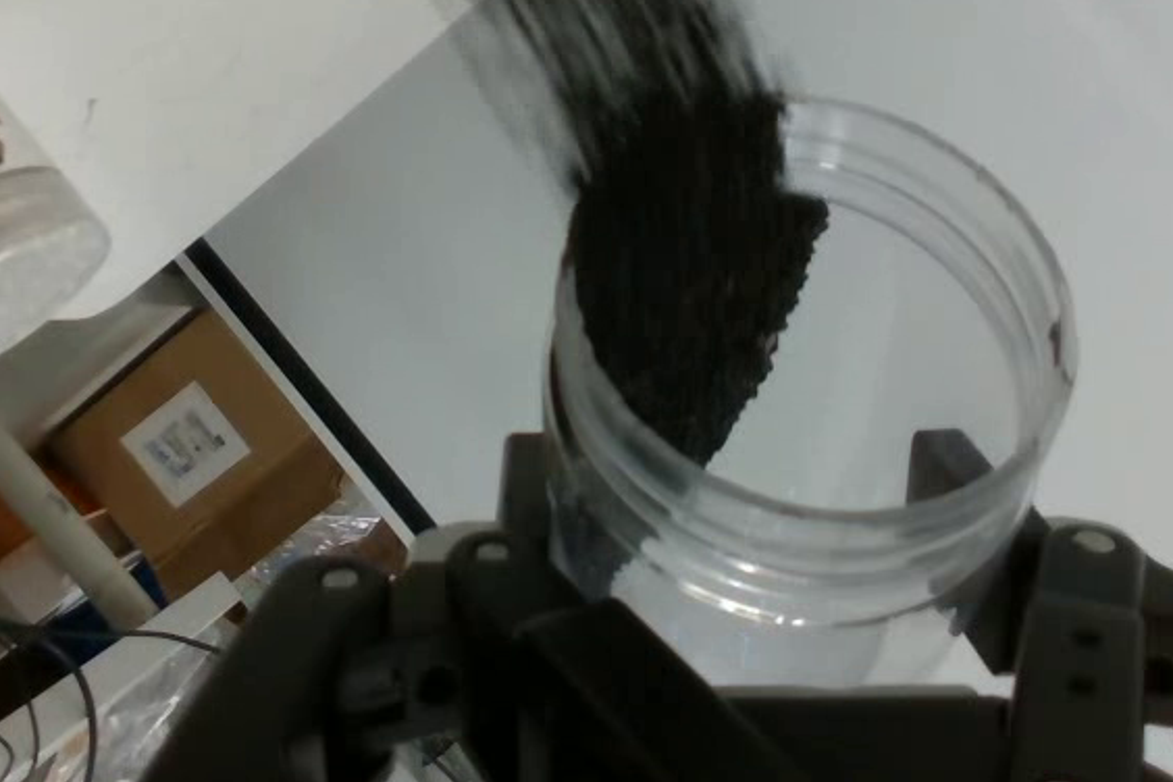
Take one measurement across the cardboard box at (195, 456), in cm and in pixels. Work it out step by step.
Physical size ≈ 24.0 cm
Opposite edges: (128, 376), (271, 547)
Apparent size = √((271 - 128)² + (547 - 376)²) = 223 px
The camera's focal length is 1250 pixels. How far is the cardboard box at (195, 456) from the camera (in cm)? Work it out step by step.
Depth = focal length × physical size / apparent size = 1250 × 24.0 / 223 = 134.5 cm
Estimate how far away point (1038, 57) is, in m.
1.01
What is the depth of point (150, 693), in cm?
109.8
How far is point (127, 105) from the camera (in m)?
0.56
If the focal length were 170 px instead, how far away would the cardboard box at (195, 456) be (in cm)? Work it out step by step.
Depth = focal length × physical size / apparent size = 170 × 24.0 / 223 = 18.3 cm
